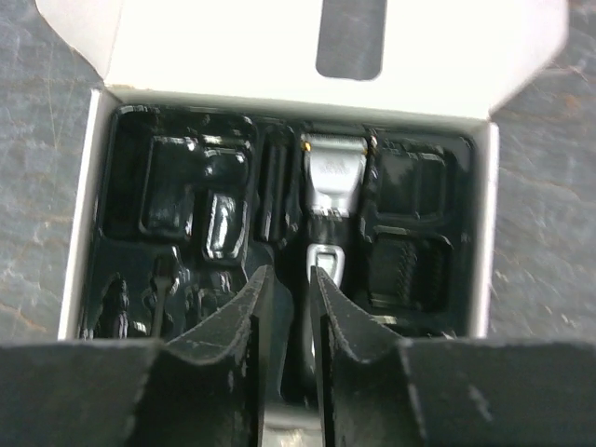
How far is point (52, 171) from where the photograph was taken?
0.309 meters

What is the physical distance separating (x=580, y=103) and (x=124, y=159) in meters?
0.360

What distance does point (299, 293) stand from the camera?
0.246 m

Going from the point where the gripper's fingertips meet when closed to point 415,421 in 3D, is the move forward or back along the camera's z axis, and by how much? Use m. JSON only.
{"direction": "back", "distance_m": 0.105}

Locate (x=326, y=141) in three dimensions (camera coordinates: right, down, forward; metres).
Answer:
(0.021, -0.059, 0.260)

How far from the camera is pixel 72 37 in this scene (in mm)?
220

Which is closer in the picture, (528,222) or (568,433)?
(568,433)

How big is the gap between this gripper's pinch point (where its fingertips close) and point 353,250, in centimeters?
10.6

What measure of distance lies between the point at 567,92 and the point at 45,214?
446mm

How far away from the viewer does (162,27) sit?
0.250 metres

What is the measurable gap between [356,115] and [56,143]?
0.255 metres

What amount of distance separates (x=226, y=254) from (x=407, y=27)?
0.204 meters

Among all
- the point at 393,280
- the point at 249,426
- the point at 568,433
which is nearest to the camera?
the point at 568,433

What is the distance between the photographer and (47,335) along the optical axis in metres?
0.300

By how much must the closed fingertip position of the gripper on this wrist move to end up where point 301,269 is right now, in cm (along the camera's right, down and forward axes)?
(0.5, 1.0, 9.9)

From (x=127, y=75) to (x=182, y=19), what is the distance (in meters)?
0.055

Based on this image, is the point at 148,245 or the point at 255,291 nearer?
the point at 255,291

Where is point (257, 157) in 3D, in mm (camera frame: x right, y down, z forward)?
(-27, -46, 250)

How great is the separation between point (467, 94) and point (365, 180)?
0.283 feet

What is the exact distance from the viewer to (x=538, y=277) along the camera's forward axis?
285 mm

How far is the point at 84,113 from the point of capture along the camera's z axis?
311mm

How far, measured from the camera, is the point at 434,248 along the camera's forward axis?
0.793 ft

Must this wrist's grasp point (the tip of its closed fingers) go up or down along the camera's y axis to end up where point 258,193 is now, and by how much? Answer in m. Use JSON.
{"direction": "up", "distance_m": 0.042}

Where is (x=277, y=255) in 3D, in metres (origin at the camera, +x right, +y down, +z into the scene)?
(-0.013, 0.021, 0.249)

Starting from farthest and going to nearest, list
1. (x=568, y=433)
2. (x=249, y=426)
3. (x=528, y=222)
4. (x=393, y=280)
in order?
1. (x=528, y=222)
2. (x=393, y=280)
3. (x=249, y=426)
4. (x=568, y=433)

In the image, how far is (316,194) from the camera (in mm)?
250
